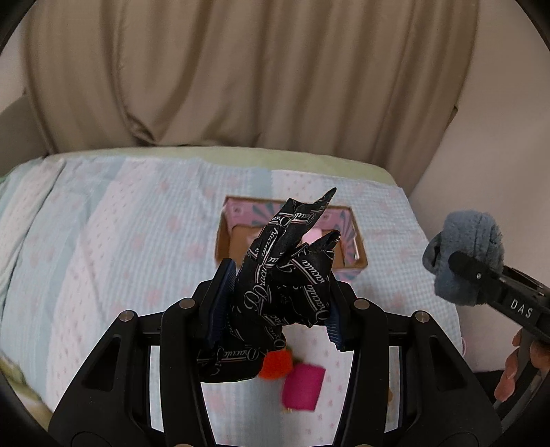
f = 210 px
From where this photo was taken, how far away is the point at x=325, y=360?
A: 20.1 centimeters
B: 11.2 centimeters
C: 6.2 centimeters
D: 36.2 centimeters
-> D
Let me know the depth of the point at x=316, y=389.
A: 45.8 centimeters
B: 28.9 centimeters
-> B
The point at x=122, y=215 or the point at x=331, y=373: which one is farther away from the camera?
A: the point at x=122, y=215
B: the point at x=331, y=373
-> A
